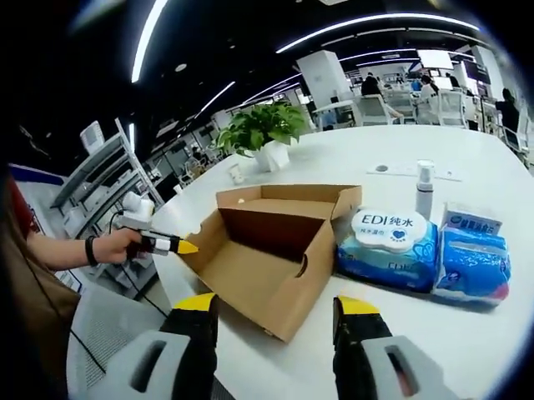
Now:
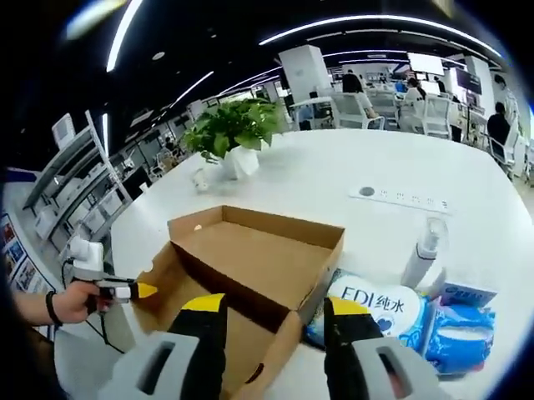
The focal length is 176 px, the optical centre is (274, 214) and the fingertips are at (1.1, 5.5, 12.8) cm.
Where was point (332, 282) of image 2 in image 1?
[354, 214]
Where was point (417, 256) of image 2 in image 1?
[418, 191]
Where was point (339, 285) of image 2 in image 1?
[360, 214]
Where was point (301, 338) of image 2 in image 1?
[333, 268]
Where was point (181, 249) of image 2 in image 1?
[230, 211]
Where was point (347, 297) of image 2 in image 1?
[366, 221]
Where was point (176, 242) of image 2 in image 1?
[225, 207]
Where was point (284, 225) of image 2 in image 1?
[313, 191]
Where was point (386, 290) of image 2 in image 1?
[397, 214]
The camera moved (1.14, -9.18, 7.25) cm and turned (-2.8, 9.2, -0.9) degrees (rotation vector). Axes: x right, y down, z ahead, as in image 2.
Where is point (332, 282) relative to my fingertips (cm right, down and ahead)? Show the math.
In image 1: (354, 214)
Lens distortion: too large to triangulate
Depth ~ 19.2 cm
Right of the camera ~ 6.9 cm
Down from the camera ~ 8.1 cm
From the fingertips = (right, down, depth) - fingertips = (6.9, 8.1, 19.2) - (1.1, 5.5, 12.8) = (5.8, 2.6, 6.4) cm
Between the fingers? no
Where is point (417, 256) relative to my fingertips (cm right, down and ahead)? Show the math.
In image 1: (418, 191)
Lens distortion: too large to triangulate
Depth ~ 15.3 cm
Right of the camera ~ 16.8 cm
Down from the camera ~ 4.9 cm
From the fingertips = (right, down, depth) - fingertips = (16.8, 4.9, 15.3) - (1.1, 5.5, 12.8) = (15.7, -0.6, 2.5) cm
Between the fingers? no
